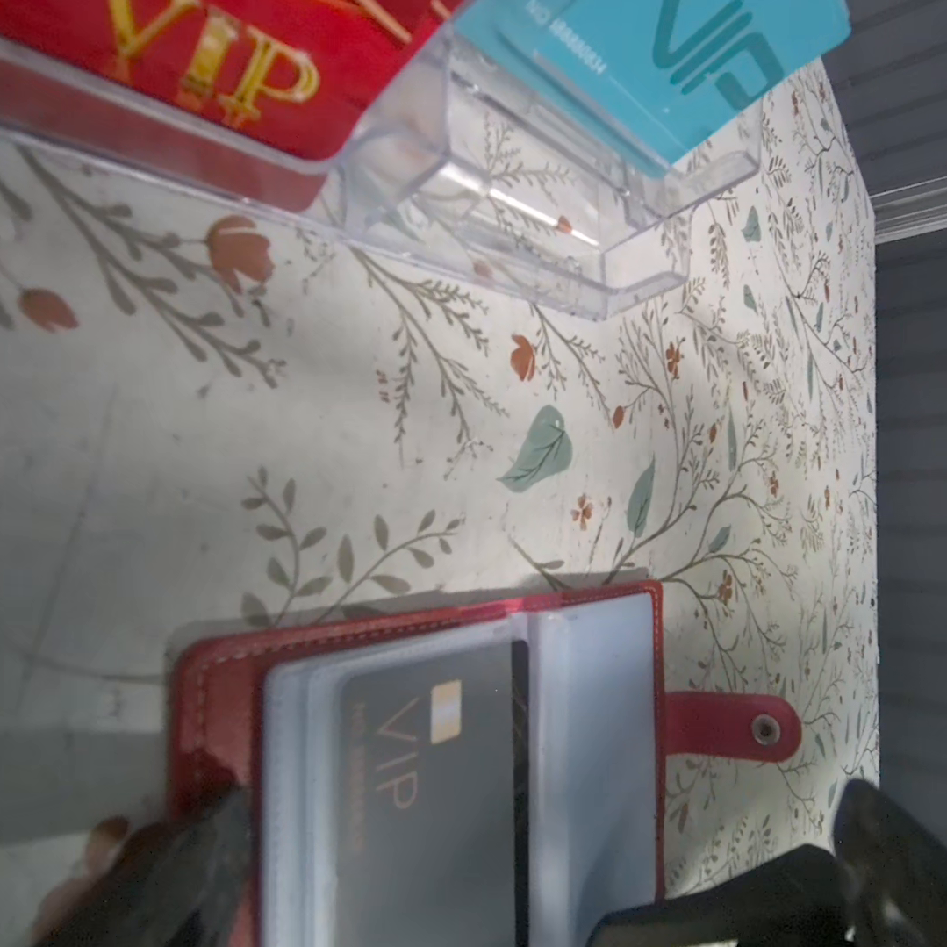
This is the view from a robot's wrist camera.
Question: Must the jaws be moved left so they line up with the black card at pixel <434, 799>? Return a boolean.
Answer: True

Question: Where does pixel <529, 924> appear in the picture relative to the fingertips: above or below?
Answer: Below

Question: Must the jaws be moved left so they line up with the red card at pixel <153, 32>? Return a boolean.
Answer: True

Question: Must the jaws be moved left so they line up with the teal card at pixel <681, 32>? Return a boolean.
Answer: False

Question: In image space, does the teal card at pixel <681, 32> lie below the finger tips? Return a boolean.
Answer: False

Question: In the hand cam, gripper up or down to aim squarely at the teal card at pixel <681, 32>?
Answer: up

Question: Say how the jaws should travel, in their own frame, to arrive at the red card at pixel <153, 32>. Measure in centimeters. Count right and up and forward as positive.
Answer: (-4.7, 10.1, 2.9)

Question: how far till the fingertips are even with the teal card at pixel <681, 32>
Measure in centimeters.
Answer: 9.4

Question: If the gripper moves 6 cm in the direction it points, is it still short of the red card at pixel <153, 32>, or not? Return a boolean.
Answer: False

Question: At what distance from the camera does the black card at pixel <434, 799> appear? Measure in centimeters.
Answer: 12.2

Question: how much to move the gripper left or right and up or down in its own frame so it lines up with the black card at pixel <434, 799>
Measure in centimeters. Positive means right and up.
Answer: (-2.0, -2.2)

